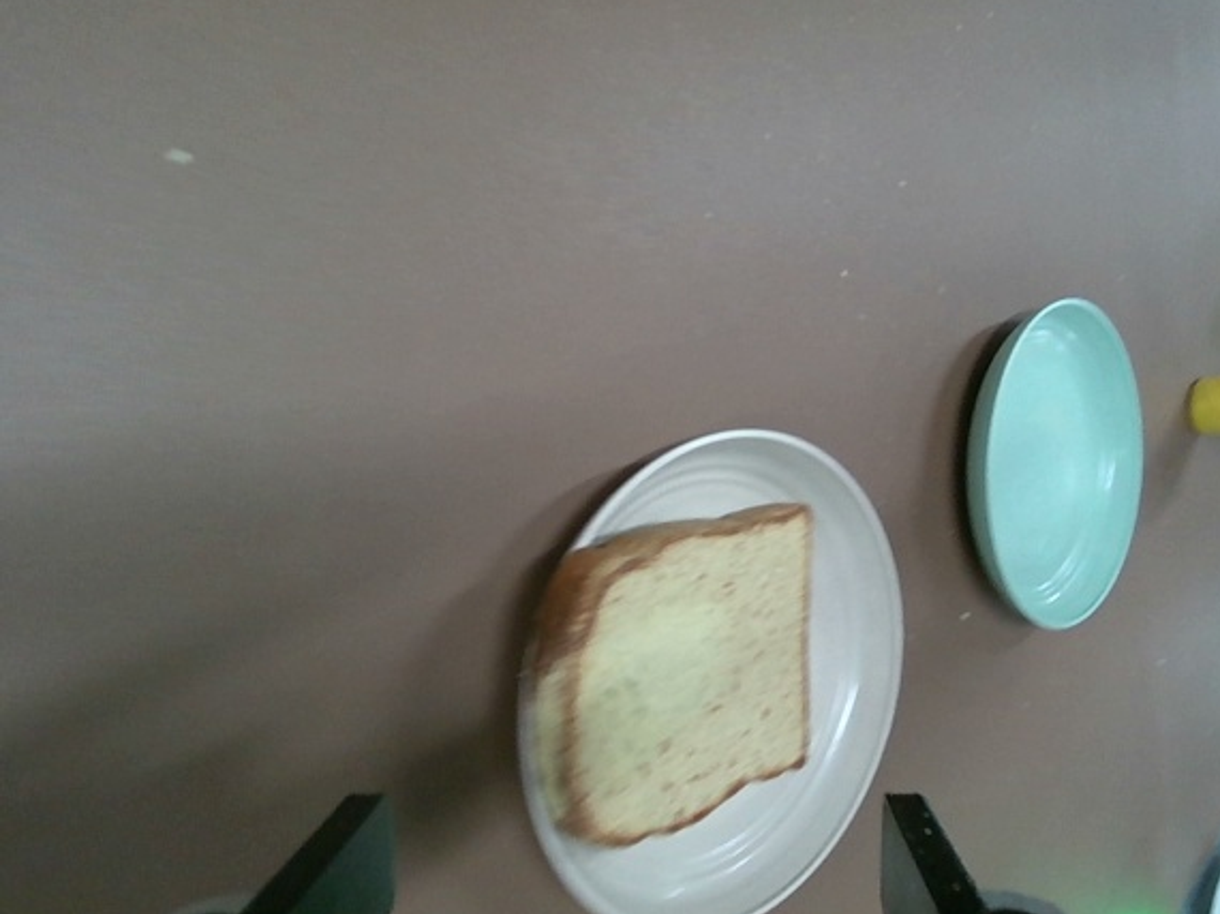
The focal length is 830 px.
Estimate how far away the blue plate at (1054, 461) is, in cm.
50.6
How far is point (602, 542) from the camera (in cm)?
29.3
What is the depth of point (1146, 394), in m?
0.643
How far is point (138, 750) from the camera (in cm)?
22.0
